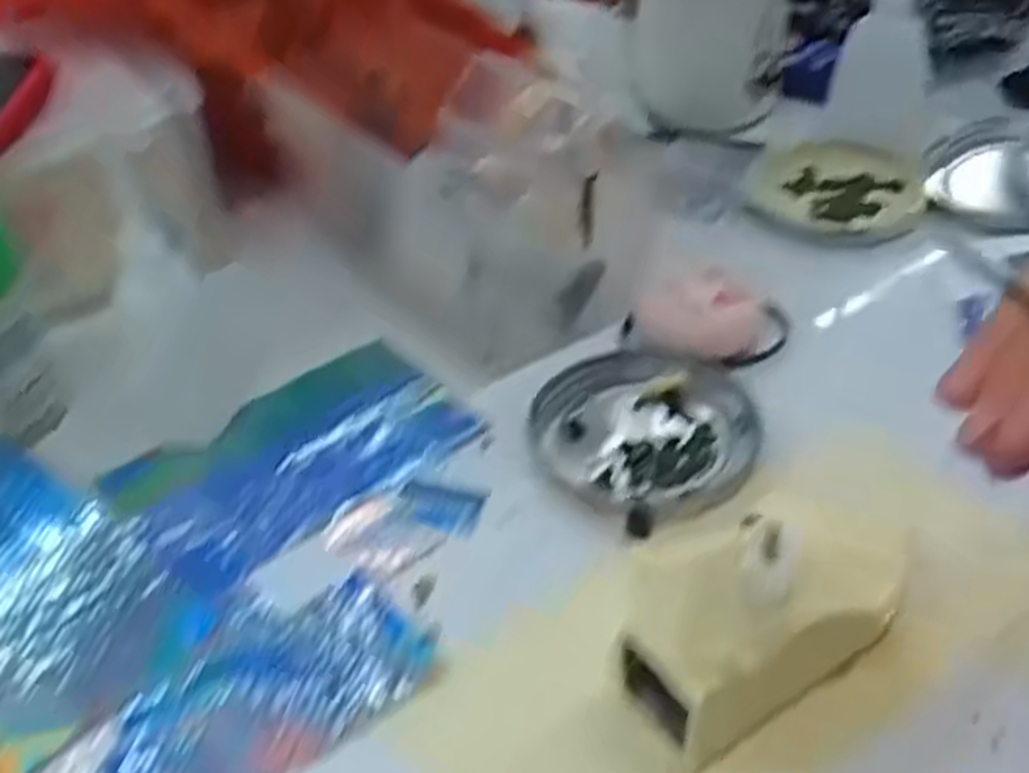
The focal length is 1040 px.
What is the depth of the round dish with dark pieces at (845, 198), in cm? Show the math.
Edges: (748, 186), (926, 200)
Actual size ≈ 8.1 cm
Size in the image = sqrt((926 - 748)^2 + (200 - 186)^2) = 179 px
Depth = focal length * actual size / size in the image = 1040 * 8.1 / 179 = 47.1 cm
